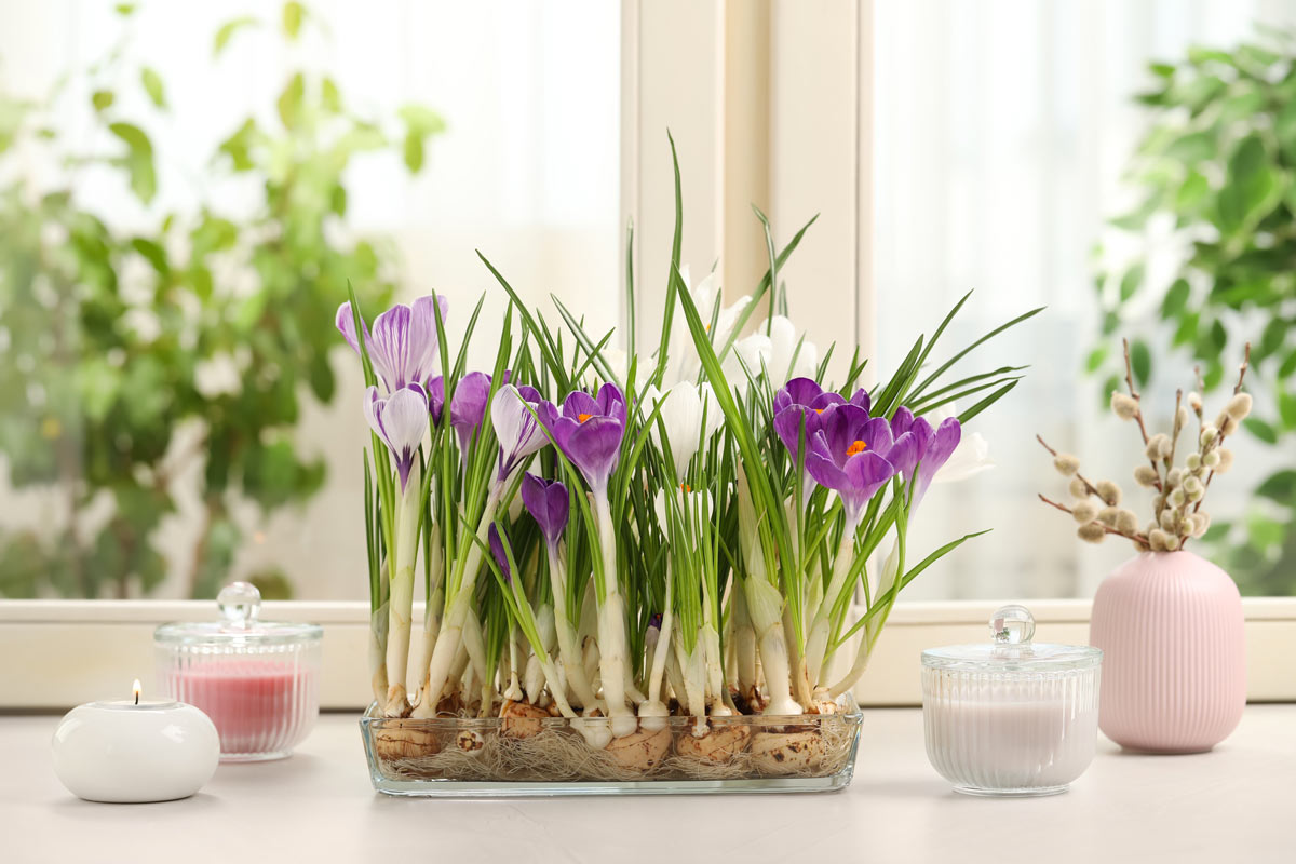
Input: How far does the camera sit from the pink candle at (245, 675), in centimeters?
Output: 94.9 centimeters
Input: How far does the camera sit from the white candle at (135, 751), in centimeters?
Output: 83.3 centimeters
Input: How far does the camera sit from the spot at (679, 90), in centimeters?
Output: 111.8 centimeters
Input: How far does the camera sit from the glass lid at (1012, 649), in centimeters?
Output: 88.1 centimeters
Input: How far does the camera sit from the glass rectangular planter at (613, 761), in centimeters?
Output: 85.2 centimeters
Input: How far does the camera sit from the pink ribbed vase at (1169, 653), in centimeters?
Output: 95.8 centimeters
